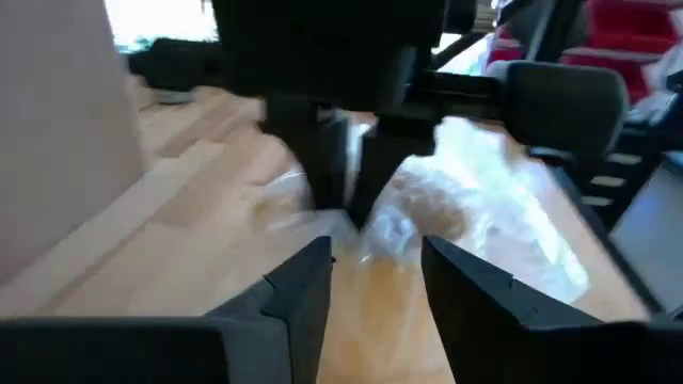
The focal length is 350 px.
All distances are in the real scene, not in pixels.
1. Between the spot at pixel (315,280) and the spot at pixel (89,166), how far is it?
approx. 0.286 metres
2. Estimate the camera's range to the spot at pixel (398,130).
approx. 0.144 metres
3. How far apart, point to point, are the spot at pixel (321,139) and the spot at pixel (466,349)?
approx. 0.099 metres
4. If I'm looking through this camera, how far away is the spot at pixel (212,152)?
approx. 0.419 metres
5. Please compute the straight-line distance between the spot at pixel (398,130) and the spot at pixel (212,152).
approx. 0.332 metres
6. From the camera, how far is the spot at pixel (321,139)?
approx. 0.146 metres
